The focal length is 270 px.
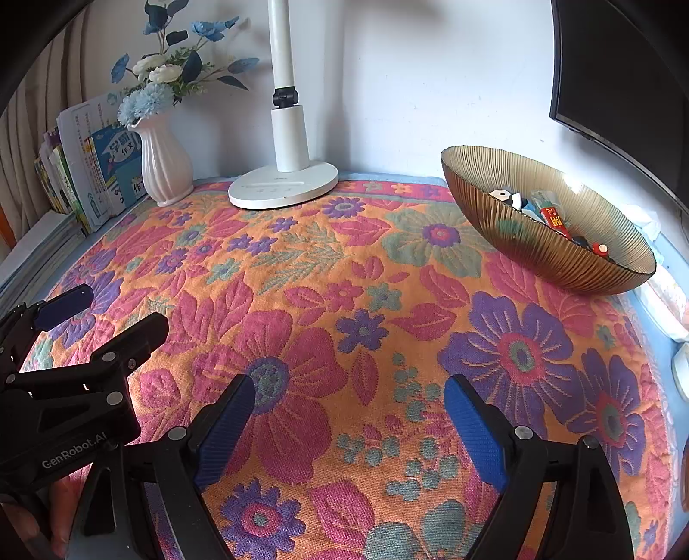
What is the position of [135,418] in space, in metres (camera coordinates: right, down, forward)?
(-0.079, 0.042, 0.068)

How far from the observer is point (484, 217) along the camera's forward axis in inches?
7.06

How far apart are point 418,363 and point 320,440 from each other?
7.1cm

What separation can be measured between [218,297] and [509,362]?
0.697ft

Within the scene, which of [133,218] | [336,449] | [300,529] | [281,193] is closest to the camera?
[300,529]

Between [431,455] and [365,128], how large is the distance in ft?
1.423

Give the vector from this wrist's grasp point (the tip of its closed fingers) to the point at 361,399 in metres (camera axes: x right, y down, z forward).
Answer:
(0.006, 0.014, 0.006)

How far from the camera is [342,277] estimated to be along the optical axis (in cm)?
20.3

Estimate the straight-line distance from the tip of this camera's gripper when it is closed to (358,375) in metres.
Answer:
0.017

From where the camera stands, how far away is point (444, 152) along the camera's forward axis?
23.2cm

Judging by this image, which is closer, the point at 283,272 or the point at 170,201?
the point at 283,272

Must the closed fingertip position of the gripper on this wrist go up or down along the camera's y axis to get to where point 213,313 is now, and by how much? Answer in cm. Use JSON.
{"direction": "up", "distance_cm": 3.0}

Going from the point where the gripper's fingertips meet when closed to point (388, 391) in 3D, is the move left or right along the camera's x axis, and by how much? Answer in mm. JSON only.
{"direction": "right", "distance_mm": 21}

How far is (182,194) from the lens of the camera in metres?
0.360

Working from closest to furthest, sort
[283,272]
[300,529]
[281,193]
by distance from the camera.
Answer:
1. [300,529]
2. [283,272]
3. [281,193]

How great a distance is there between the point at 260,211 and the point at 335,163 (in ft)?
0.646

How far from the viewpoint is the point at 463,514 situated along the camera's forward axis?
3.41 inches

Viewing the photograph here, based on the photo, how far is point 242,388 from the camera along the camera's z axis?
95 mm

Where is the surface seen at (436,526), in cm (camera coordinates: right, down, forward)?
(4.0, 10.0, 8.4)

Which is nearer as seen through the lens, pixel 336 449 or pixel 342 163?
pixel 336 449

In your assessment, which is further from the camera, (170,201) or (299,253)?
(170,201)

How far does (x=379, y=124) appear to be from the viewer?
347 mm

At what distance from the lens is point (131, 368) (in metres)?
0.088

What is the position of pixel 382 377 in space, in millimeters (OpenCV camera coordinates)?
(19, 40, 144)

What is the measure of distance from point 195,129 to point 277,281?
45.5 cm

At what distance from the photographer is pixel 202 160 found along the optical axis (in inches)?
17.15

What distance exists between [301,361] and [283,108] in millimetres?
328
